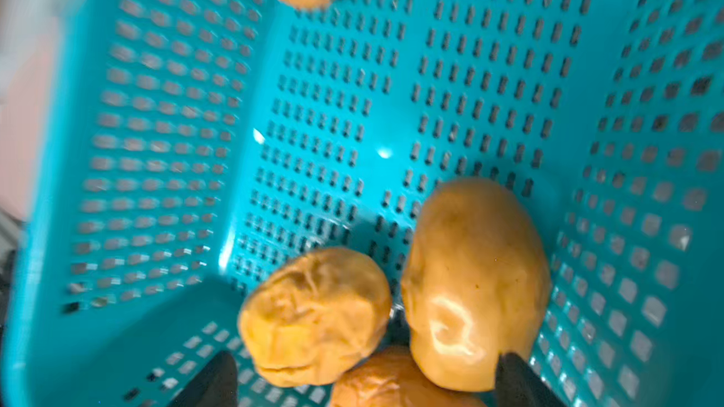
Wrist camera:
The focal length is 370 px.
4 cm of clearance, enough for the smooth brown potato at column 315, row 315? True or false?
false

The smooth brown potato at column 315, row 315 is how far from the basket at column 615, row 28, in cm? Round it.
about 19 cm

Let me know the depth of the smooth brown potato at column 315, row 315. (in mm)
about 180 mm

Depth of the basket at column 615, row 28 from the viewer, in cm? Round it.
about 18 cm

